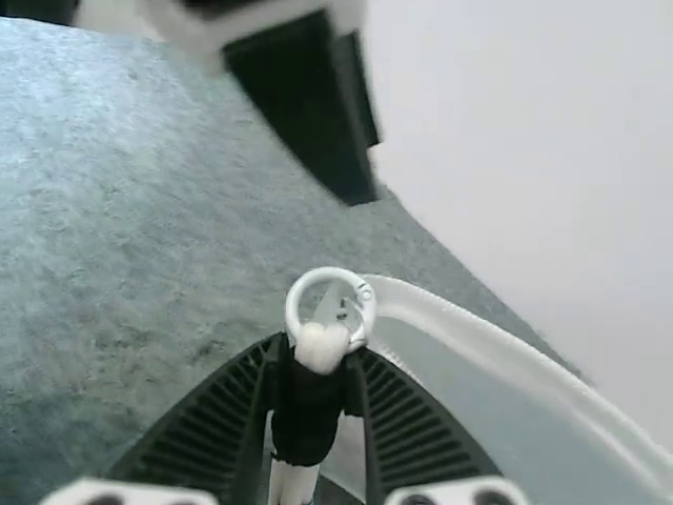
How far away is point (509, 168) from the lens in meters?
0.525

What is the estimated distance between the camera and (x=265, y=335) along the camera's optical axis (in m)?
0.349

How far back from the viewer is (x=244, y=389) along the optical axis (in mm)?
105

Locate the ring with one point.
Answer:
(328, 305)

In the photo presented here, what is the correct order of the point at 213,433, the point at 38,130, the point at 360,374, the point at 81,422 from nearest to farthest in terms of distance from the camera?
the point at 213,433 < the point at 360,374 < the point at 81,422 < the point at 38,130

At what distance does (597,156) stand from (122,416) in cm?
46.0

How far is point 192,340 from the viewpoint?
322 millimetres

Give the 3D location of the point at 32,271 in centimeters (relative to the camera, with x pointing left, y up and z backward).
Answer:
(20.3, -1.2, -30.8)

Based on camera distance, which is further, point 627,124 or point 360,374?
point 627,124

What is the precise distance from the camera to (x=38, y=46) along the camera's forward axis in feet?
1.586

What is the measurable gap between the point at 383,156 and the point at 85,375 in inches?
17.62

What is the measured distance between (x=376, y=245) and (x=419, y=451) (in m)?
0.409

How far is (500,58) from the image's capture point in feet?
1.668

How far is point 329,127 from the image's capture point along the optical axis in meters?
0.105

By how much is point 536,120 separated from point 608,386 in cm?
28.7

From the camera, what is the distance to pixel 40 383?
0.869ft

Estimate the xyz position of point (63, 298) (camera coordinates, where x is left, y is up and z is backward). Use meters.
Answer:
(0.181, -0.029, -0.305)

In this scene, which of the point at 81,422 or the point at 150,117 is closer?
the point at 81,422
